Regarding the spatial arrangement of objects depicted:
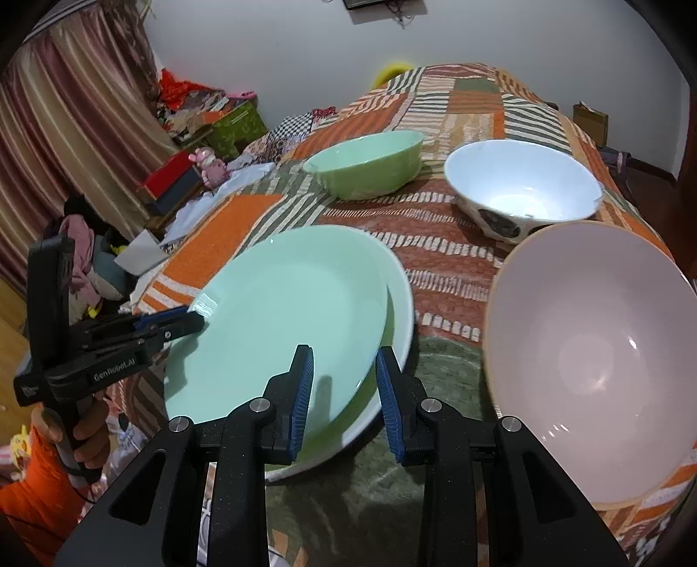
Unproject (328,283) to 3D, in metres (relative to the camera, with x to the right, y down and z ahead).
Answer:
(-0.008, -0.004, 0.184)

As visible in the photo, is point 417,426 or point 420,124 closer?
point 417,426

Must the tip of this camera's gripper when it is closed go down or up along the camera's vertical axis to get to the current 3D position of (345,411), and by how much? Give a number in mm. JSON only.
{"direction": "down", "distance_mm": 21}

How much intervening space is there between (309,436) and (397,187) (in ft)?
0.798

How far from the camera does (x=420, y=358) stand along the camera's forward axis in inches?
5.76

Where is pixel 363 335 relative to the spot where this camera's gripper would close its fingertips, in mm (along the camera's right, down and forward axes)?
(11, -13, 9)

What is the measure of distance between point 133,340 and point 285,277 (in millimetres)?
127

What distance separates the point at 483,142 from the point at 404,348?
0.231 m

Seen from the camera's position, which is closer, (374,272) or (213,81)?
(374,272)

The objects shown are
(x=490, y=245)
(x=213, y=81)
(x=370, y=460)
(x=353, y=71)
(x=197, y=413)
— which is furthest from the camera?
(x=213, y=81)

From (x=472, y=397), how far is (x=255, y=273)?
0.192 meters

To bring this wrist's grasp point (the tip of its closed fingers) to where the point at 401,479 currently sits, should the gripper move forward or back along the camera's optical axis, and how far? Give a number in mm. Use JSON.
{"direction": "back", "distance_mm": 26}

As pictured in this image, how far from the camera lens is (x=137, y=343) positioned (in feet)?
0.455

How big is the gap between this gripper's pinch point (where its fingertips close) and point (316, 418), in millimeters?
30

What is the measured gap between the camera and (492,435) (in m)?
0.064

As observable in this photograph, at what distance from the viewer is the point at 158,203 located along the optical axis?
94.9 cm

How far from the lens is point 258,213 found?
355 mm

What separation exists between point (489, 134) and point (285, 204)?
1.090ft

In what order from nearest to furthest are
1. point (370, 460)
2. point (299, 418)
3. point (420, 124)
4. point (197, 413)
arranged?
point (299, 418)
point (370, 460)
point (197, 413)
point (420, 124)

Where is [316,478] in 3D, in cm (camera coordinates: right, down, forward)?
(-1.3, 9.7, 11.3)

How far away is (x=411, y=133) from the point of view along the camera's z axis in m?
0.286

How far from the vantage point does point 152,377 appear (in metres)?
0.211

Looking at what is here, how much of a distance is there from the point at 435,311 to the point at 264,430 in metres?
0.127

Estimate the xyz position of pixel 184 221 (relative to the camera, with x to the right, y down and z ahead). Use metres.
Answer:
(-0.564, -0.244, 0.832)

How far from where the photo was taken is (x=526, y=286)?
0.121 metres

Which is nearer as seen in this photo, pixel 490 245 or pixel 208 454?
pixel 208 454

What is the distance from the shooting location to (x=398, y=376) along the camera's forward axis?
93mm
